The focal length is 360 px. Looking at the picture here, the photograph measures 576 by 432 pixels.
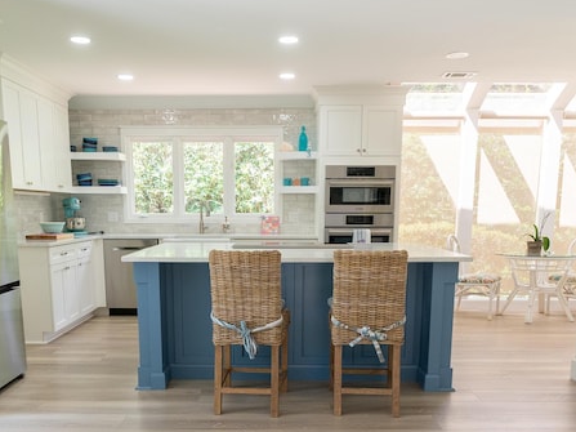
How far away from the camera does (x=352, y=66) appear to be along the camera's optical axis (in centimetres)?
332

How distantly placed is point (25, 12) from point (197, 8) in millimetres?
1149

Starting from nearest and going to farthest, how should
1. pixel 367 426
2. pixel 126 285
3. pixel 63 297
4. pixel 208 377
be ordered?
1. pixel 367 426
2. pixel 208 377
3. pixel 63 297
4. pixel 126 285

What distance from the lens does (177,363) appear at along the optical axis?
266 cm

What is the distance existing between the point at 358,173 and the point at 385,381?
2255 millimetres

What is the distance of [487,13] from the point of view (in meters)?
2.30

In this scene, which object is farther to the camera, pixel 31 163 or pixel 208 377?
pixel 31 163

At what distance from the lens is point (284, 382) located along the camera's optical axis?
8.16ft

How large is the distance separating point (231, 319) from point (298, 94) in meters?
3.18

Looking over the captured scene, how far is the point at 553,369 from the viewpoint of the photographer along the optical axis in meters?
2.85

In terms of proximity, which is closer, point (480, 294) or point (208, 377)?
point (208, 377)

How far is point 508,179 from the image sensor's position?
4.50m

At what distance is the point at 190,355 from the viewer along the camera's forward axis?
2657mm

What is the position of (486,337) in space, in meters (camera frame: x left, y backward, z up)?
(-1.95, -3.53, -1.19)

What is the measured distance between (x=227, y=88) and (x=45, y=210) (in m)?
2.57

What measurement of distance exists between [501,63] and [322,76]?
1.64 meters

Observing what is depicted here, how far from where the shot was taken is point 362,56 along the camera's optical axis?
306 cm

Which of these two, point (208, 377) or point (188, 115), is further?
point (188, 115)

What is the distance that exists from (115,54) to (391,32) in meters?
2.28

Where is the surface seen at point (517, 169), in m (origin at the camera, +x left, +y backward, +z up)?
(-2.89, -4.49, 0.59)

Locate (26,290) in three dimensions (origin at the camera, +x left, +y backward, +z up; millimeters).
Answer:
(2391, -3261, -682)

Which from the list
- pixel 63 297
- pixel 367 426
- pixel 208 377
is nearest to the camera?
pixel 367 426

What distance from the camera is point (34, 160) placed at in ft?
11.7
